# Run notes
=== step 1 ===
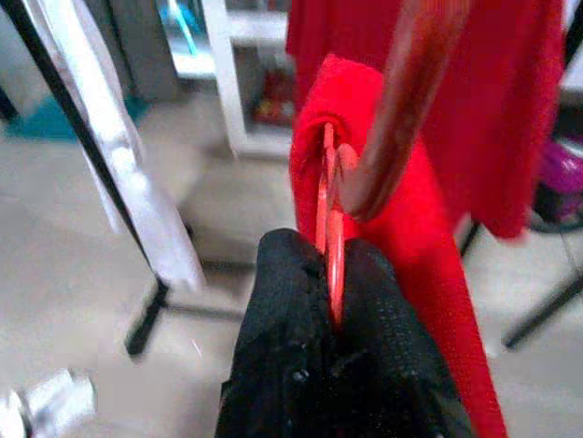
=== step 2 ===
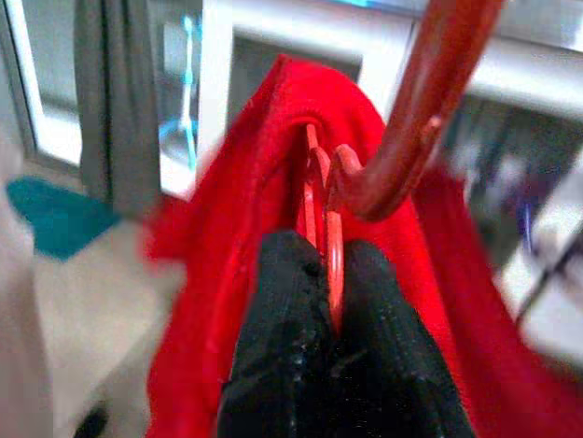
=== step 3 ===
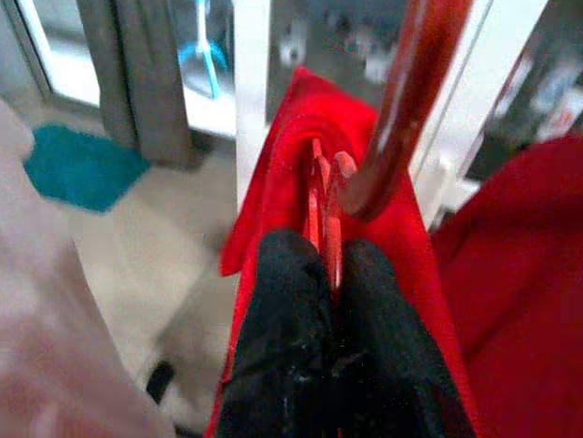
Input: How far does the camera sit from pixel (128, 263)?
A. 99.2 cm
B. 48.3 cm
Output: A. 99.2 cm
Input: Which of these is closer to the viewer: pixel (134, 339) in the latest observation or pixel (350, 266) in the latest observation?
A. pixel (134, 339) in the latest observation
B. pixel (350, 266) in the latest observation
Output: B. pixel (350, 266) in the latest observation
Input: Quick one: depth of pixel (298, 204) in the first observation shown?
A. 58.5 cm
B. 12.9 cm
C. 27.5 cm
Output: B. 12.9 cm
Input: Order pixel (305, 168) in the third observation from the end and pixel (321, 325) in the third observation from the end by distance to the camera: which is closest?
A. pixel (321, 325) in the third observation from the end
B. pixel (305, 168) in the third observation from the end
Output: A. pixel (321, 325) in the third observation from the end
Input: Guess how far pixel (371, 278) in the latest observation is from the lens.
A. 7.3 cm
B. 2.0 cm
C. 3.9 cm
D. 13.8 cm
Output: A. 7.3 cm
